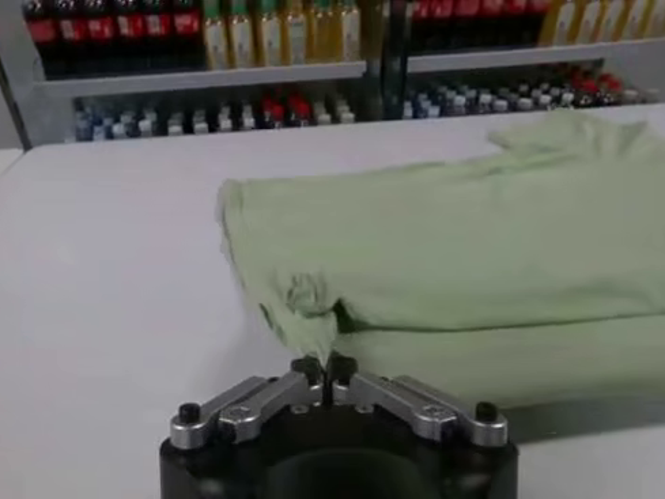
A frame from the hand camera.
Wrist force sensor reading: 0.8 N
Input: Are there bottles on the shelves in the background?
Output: Yes, there are.
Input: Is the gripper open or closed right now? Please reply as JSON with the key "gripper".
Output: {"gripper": "closed"}
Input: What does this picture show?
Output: A robot gripper is at the edge of a light green piece of fabric, which looks like a garment, lying on a white table in front of shelves stocked with bottled drinks.
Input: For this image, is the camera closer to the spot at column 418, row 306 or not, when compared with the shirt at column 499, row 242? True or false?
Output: true
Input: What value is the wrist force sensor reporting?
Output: 0.8 N
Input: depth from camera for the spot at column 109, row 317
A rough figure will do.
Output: about 12 inches
